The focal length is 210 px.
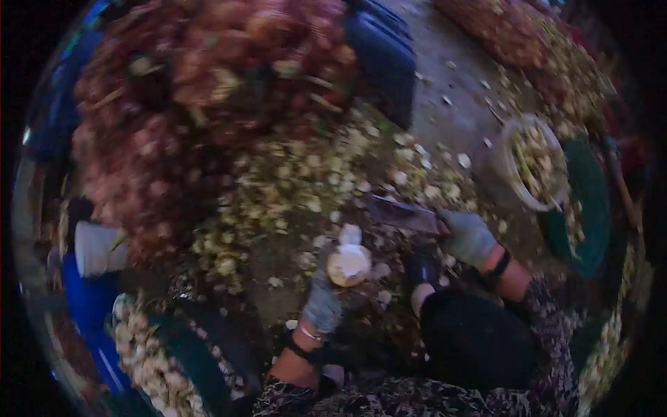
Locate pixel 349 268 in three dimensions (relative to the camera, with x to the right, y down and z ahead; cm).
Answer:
(1.8, 7.1, 26.5)

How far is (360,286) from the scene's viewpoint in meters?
0.257

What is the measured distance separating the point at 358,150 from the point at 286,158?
0.747 feet

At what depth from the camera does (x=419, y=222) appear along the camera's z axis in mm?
327

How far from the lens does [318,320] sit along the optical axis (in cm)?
27.5

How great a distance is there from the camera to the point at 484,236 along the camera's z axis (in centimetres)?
31.0

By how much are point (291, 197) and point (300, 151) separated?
145 millimetres

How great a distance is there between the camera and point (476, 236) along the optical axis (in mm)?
312

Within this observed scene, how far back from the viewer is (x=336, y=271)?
0.267 m

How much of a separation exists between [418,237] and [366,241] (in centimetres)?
15.0

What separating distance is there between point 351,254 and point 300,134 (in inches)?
18.80

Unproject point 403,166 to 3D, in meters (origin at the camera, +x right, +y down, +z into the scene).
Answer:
(0.215, -0.143, 0.637)

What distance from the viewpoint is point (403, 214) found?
13.01 inches

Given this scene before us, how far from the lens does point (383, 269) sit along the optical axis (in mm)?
586

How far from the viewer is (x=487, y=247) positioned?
303 millimetres

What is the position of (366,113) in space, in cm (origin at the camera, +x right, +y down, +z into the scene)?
(10.4, -33.2, 65.4)

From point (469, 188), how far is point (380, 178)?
0.294m
